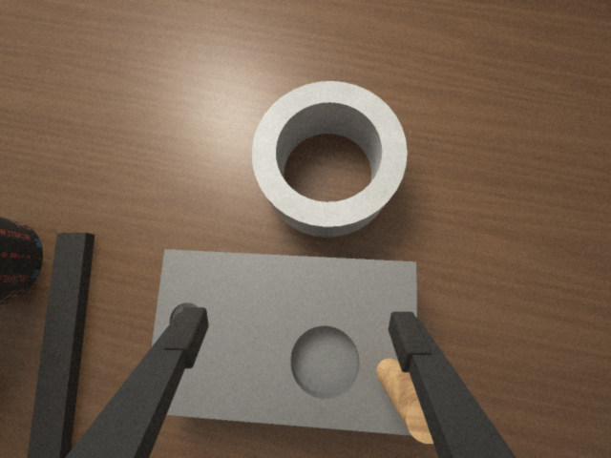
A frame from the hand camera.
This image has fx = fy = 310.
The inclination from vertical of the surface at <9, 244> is 2°.
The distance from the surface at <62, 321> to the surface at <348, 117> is 28 cm.
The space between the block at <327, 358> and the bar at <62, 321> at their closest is 8 cm.
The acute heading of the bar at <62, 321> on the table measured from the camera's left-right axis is 89°.
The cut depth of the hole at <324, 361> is 1 cm.
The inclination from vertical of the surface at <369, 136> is 0°.
